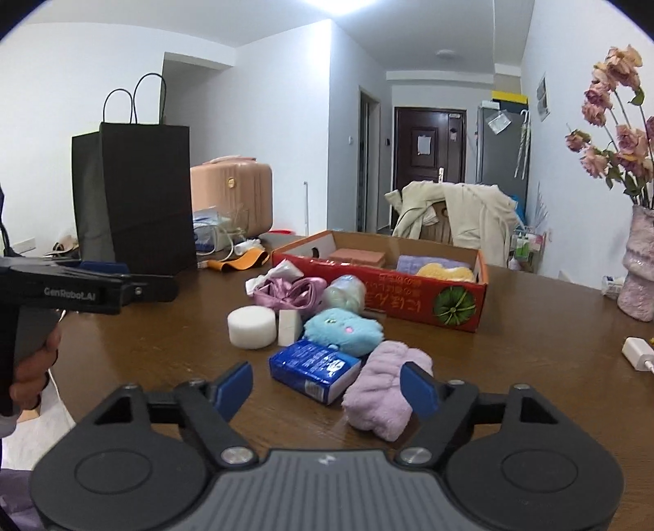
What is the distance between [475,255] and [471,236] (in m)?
0.656

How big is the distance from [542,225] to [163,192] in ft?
7.193

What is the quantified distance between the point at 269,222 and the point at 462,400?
86.9cm

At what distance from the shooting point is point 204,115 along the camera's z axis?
320.0cm

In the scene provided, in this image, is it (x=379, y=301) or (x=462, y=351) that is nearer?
(x=462, y=351)

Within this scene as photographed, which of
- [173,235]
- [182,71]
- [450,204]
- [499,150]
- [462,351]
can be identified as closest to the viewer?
[462,351]

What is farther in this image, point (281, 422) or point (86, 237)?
point (86, 237)

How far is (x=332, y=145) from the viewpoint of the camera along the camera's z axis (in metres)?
2.790

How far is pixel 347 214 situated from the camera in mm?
3453

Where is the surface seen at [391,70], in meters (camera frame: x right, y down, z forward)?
(0.949, -3.395, 3.591)

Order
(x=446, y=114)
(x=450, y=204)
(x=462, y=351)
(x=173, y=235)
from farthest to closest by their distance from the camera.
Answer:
(x=446, y=114) → (x=450, y=204) → (x=173, y=235) → (x=462, y=351)

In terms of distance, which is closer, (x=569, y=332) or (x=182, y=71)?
(x=569, y=332)

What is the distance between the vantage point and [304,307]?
14.00 inches

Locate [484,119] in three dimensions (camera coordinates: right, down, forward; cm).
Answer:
(152.2, -171.7, 231.3)

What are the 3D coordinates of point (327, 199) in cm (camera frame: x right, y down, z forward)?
(-1.6, -95.0, 294.1)

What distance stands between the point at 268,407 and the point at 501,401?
8.54 inches

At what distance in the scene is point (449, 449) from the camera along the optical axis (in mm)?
61

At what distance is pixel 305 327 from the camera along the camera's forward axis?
33.8cm

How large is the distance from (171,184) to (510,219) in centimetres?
113.4

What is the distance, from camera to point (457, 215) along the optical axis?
113.0 centimetres

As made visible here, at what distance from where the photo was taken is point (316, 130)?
2.698 m

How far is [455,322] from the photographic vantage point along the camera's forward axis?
380 millimetres

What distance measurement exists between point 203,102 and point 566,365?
4.323 meters
